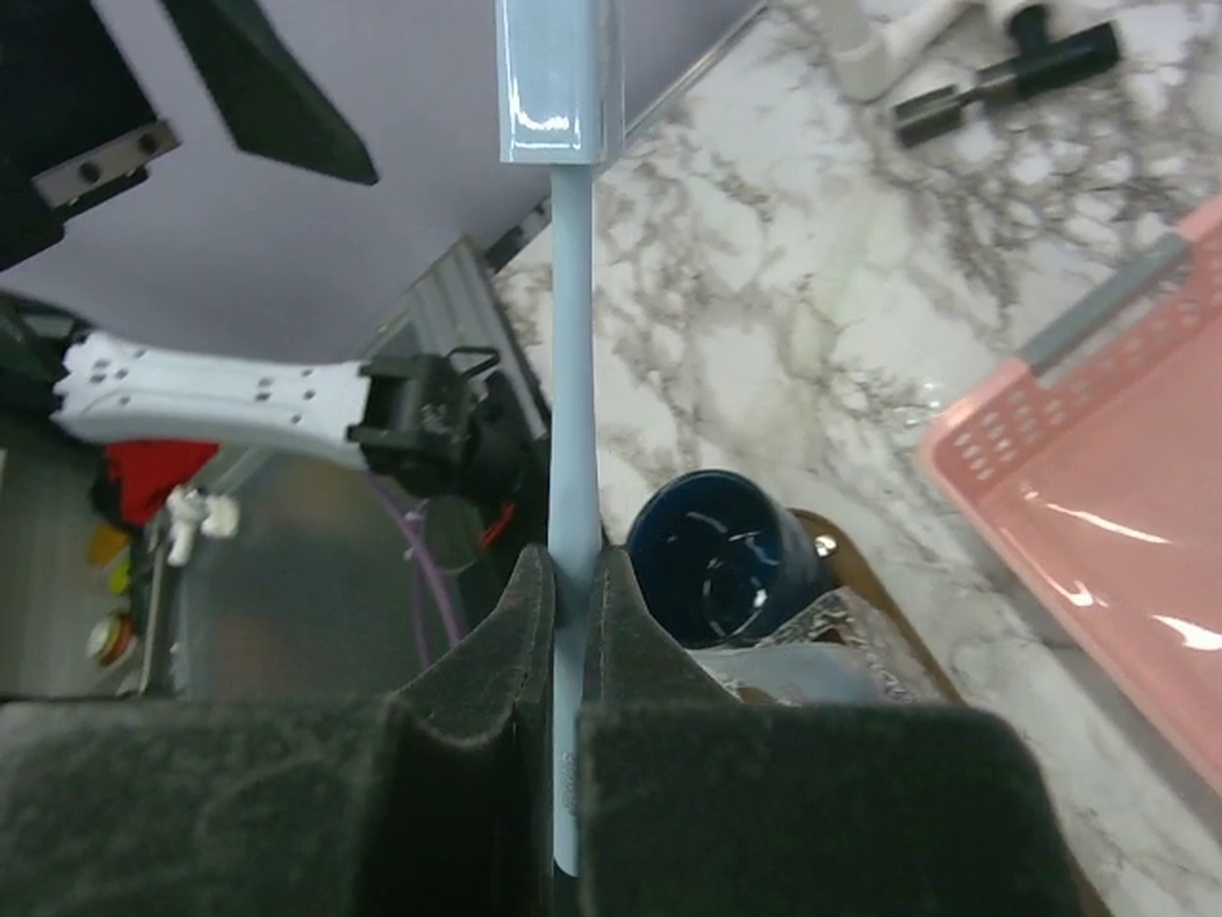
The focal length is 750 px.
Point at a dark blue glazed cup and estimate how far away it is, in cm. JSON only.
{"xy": [728, 564], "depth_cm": 44.0}
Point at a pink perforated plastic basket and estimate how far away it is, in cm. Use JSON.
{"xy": [1079, 457], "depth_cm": 38.4}
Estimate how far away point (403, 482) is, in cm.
52.8
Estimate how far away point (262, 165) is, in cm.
64.0
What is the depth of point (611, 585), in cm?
11.6
